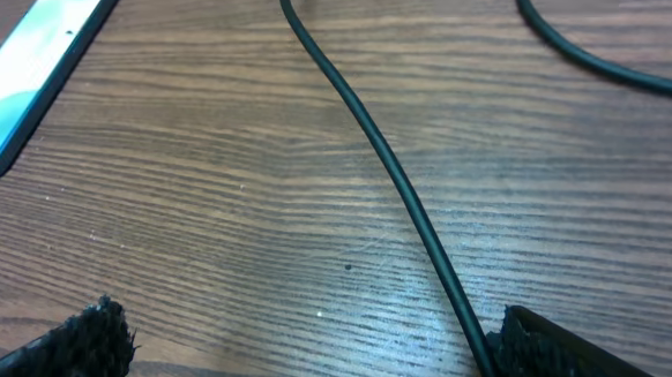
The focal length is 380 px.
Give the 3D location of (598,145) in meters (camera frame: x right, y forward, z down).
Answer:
(0.090, 0.132, -0.015)

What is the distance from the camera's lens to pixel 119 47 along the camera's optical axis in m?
0.228

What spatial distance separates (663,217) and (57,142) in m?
0.272

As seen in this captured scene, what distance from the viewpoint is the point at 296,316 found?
0.130 m

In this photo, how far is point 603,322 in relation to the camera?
0.109 m

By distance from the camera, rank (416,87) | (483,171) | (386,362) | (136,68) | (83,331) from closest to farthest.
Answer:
1. (83,331)
2. (386,362)
3. (483,171)
4. (416,87)
5. (136,68)

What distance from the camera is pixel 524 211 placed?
0.420 feet

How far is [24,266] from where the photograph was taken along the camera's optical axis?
0.168m

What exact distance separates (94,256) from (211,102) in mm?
90

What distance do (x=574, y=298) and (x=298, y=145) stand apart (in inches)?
4.40

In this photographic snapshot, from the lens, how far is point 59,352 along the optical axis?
67 mm

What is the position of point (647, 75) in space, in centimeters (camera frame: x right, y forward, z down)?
(11.0, 13.6, -4.0)

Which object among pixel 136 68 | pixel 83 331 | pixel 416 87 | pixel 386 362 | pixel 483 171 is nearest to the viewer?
pixel 83 331

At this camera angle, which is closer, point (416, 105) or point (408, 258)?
point (408, 258)

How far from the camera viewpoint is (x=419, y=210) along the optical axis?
0.129 meters

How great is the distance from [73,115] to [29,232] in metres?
0.072

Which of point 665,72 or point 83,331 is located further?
point 665,72

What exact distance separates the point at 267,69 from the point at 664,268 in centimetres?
17.2

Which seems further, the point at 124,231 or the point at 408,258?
the point at 124,231

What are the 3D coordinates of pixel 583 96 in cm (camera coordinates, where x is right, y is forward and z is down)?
(9.2, 14.1, -3.4)

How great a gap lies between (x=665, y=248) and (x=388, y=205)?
0.083 meters

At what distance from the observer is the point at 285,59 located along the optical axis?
0.615ft

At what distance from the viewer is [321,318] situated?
127 mm
